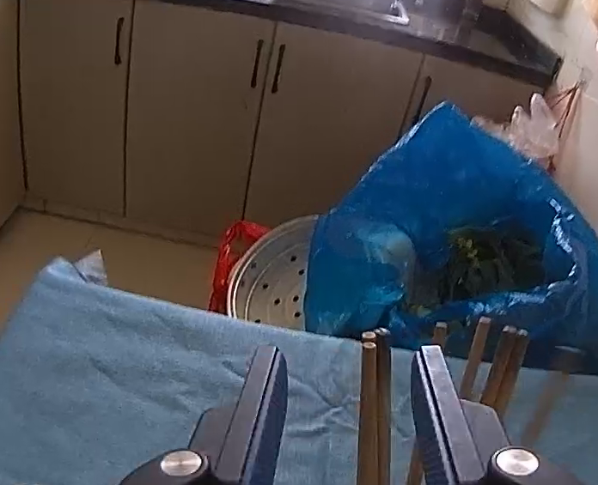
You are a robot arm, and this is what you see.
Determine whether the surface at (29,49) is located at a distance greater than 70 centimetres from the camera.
yes
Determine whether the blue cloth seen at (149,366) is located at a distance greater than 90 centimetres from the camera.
no
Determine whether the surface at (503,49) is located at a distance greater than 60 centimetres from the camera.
yes
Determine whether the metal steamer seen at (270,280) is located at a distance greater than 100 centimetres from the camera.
no
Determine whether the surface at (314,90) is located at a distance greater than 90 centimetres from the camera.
yes
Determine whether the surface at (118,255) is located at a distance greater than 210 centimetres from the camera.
no
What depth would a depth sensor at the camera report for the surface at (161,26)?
Its depth is about 121 centimetres.
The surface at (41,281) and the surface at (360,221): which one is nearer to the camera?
It's the surface at (41,281).
